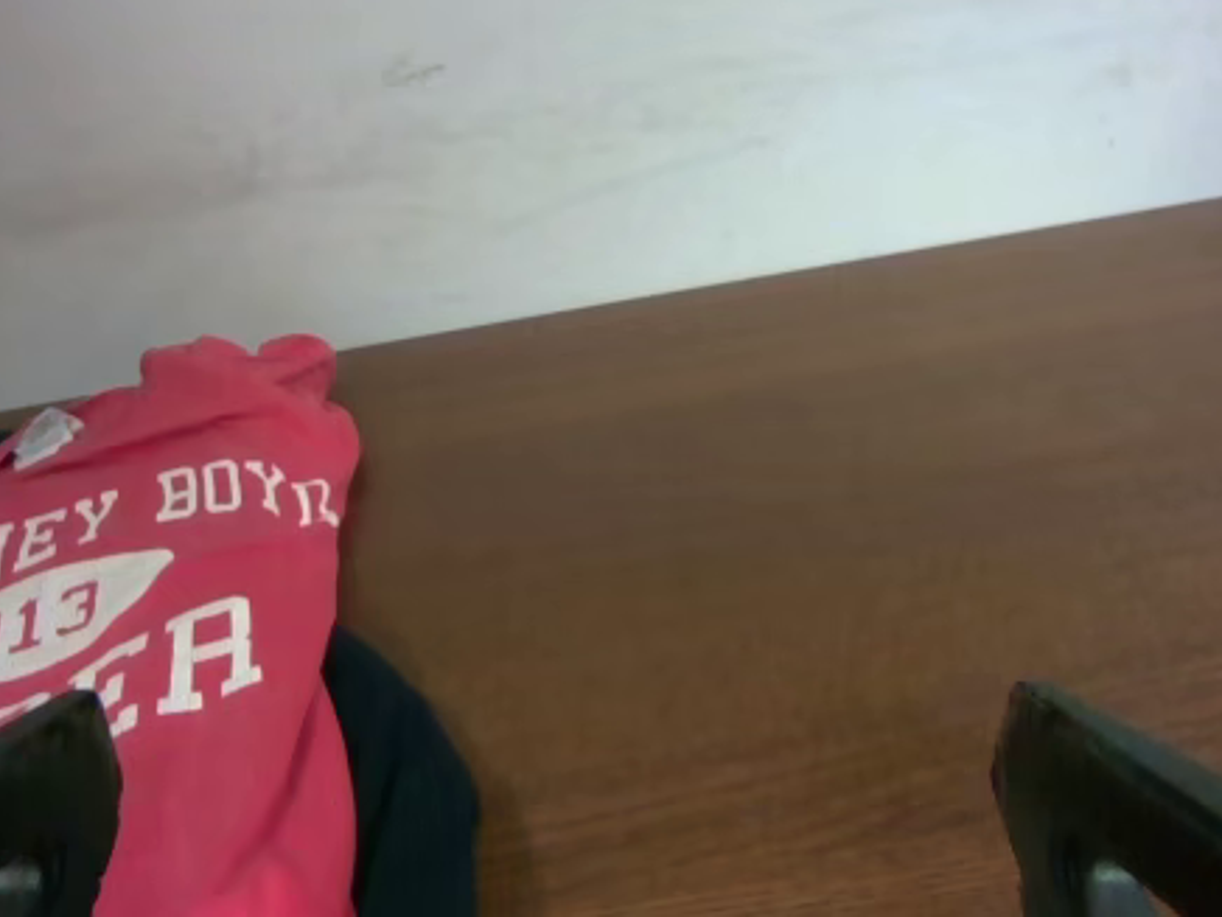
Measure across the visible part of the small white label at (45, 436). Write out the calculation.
Real span ≈ 4.1 cm
Edges: (14, 468), (69, 412)
Span in the image = √((69 − 14)² + (468 − 412)²) = 78 px
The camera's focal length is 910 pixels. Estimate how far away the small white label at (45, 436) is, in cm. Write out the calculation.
Depth = focal length × real span / span in the image = 910 × 4.1 / 78 = 47.8 cm
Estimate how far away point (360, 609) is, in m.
0.389
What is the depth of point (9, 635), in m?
0.376
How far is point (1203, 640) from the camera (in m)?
0.307
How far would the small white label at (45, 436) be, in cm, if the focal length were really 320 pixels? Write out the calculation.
Depth = focal length × real span / span in the image = 320 × 4.1 / 78 = 16.8 cm
